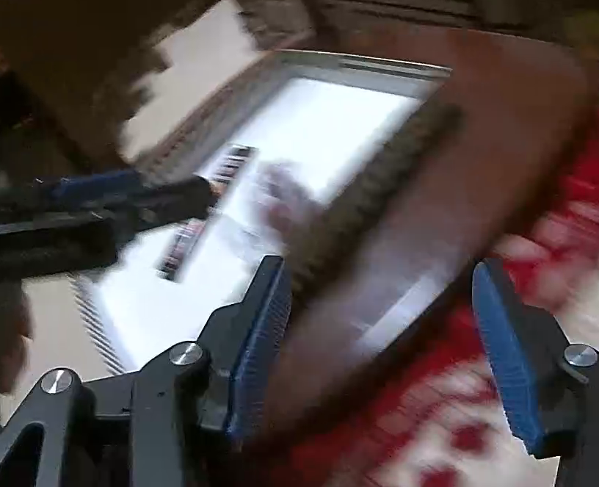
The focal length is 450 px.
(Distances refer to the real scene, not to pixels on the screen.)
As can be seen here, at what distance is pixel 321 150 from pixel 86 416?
1.072ft

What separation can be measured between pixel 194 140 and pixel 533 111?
323 millimetres

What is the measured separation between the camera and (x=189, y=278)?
367 millimetres

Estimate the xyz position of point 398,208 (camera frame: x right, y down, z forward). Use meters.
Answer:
(0.067, -0.023, 0.301)

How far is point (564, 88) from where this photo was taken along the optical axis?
0.281 m

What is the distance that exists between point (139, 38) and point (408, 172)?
13.89 inches

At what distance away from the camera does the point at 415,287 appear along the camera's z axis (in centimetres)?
26.2

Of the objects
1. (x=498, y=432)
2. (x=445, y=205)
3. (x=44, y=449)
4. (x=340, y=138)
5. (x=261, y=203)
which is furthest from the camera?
(x=340, y=138)

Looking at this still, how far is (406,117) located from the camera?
0.300 metres

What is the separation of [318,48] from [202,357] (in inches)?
19.51

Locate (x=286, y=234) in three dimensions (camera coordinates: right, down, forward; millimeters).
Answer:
(-9, -6, 300)

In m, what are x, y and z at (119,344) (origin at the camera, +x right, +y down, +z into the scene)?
(-0.151, 0.087, 0.352)

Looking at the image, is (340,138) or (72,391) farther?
(340,138)

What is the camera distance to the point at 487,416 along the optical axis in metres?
0.208

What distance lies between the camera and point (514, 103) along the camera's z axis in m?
0.298

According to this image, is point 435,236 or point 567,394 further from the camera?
point 435,236

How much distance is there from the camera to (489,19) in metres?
0.592

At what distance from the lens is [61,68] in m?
0.430

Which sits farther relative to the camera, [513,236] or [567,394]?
[513,236]

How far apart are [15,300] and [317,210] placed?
0.185 m

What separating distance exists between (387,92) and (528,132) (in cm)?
14.0

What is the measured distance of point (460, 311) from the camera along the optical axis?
0.842ft

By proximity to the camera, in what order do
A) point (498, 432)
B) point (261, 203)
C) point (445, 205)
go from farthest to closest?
1. point (261, 203)
2. point (445, 205)
3. point (498, 432)
